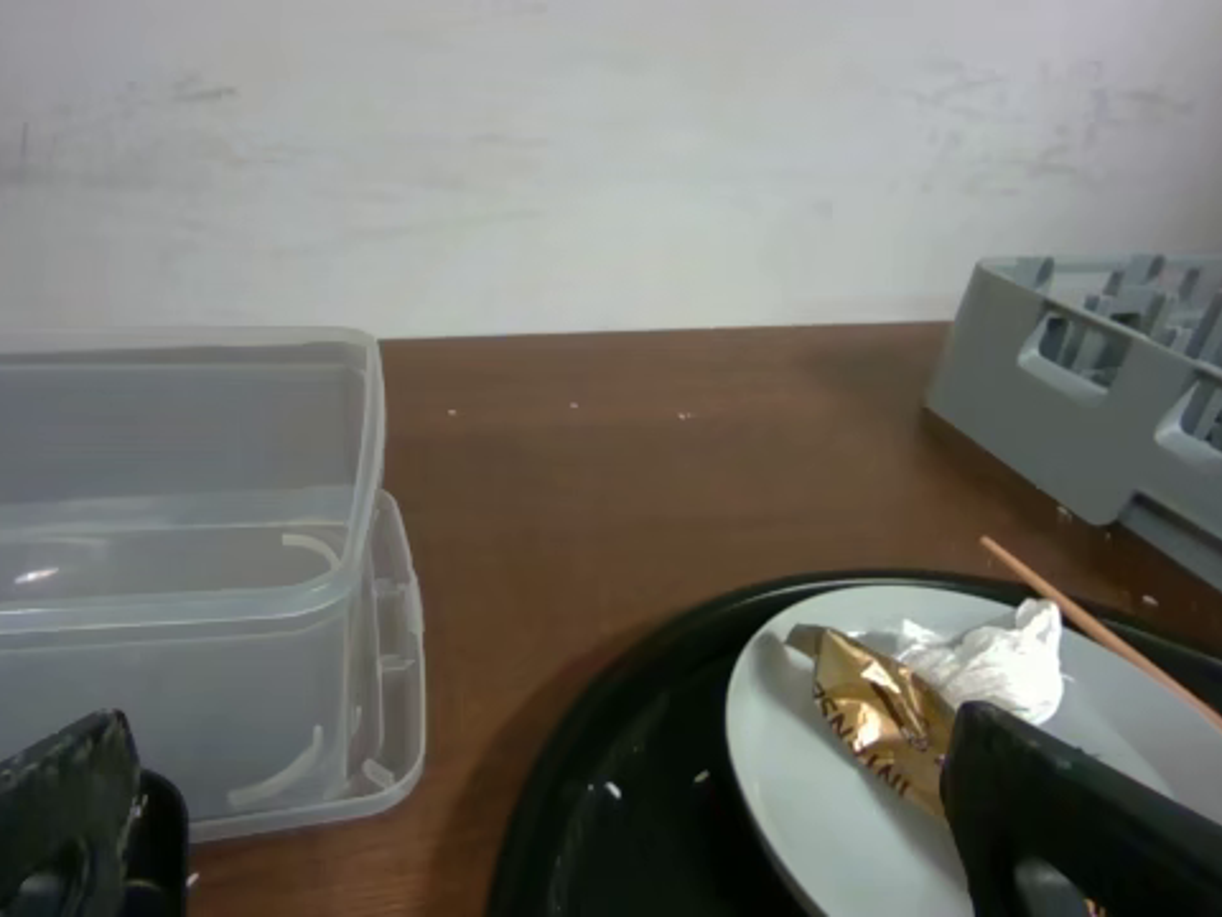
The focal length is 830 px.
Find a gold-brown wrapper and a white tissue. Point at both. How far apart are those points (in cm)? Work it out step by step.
Gold-brown wrapper: at (889, 717), depth ≈ 30.3 cm
White tissue: at (996, 666), depth ≈ 30.3 cm
Gap across the image ≈ 4.4 cm
Depth gap = 30.3 − 30.3 = 0.0 cm
Straight-line distance = √(gap across the image² + depth gap²) = √(4.4² + 0.0²) = 4.4 cm
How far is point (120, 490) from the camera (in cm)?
39.4
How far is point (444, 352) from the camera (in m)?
0.61
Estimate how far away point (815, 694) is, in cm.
31.6
